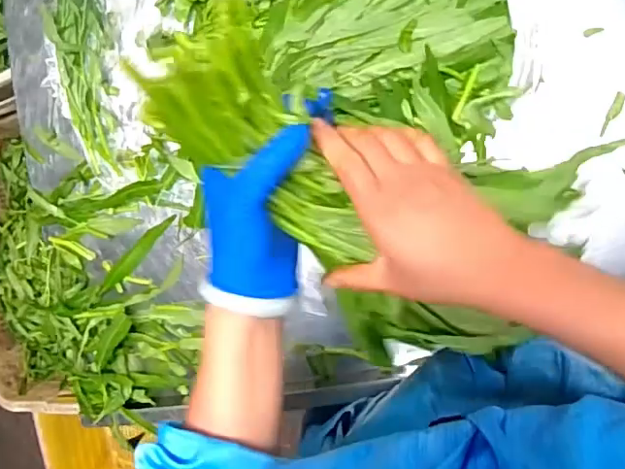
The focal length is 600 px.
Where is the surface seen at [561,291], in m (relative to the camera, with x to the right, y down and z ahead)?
(0.148, 0.035, 0.333)

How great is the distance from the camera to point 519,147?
23.33 inches

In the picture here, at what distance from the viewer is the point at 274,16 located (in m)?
0.588

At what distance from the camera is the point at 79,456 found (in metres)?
1.414

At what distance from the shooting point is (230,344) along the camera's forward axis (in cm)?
39.3

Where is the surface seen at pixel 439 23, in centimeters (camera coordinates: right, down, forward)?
(12.6, -21.2, 56.4)

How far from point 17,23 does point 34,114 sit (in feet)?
0.433

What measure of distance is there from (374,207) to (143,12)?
464 millimetres

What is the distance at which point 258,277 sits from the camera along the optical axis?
1.241 feet

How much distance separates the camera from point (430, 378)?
452 millimetres

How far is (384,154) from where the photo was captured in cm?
38.8

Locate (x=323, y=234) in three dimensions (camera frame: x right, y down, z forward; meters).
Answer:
(0.007, 0.000, 0.403)

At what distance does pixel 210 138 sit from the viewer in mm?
341

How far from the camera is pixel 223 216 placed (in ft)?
1.240
